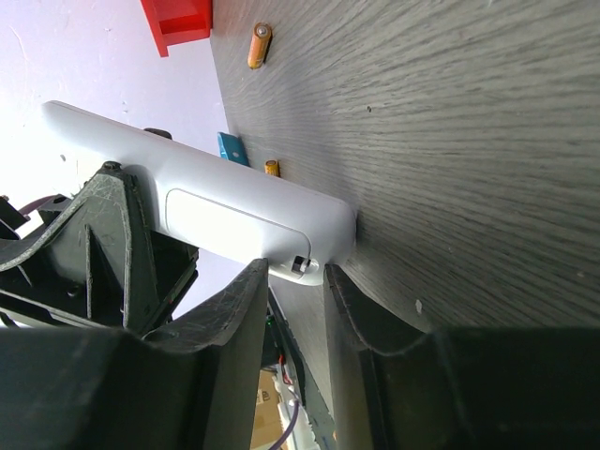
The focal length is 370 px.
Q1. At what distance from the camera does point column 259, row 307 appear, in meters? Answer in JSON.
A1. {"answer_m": 0.116}

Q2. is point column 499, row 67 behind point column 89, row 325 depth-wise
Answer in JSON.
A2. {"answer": false}

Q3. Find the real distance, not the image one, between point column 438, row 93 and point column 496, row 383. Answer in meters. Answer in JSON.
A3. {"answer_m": 0.068}

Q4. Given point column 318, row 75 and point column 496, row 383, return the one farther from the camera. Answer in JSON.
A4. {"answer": "point column 318, row 75"}

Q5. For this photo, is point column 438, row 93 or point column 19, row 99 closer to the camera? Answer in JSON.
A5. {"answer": "point column 438, row 93"}

